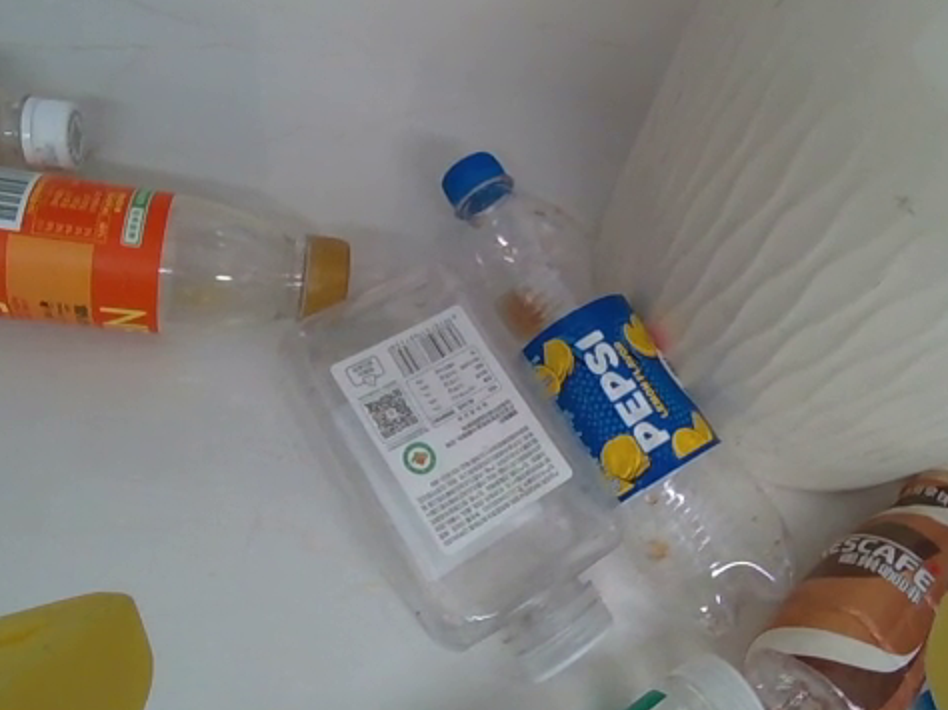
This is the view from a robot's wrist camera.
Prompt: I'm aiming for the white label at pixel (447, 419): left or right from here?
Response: Left.

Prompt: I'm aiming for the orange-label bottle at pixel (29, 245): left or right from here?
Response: Left.

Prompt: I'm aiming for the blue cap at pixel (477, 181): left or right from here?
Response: Left.

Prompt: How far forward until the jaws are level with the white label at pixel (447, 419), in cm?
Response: 19.0 centimeters.

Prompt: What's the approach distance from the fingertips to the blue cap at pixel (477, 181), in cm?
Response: 28.9 centimeters.

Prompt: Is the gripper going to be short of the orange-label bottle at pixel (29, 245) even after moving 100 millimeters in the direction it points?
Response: Yes.

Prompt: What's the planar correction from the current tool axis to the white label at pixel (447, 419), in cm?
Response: Left: 3.3 centimeters, down: 8.7 centimeters.

